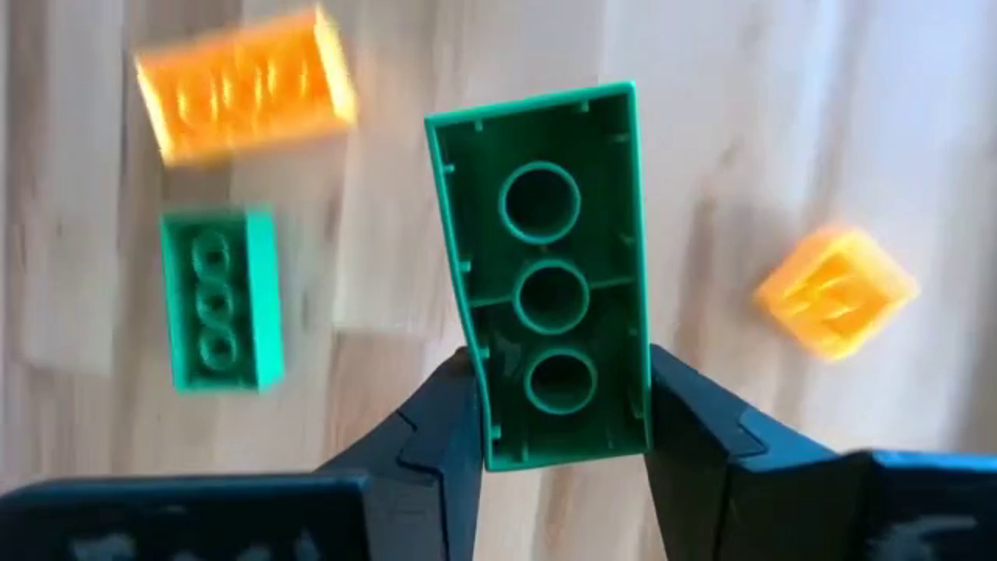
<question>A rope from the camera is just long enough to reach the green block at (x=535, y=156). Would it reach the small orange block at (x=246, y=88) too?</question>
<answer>no</answer>
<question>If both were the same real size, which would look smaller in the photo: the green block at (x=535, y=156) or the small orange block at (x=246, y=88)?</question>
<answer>the small orange block</answer>
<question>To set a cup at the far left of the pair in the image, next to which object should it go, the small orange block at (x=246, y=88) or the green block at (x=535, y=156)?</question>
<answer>the small orange block</answer>
